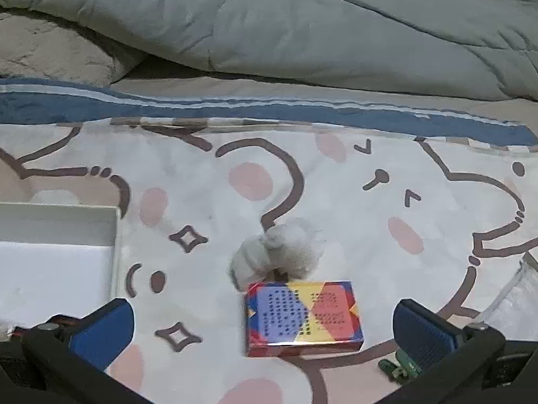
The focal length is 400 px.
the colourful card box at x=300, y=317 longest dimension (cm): 9
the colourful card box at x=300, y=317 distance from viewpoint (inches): 12
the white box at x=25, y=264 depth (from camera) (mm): 323
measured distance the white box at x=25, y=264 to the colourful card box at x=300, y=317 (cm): 26
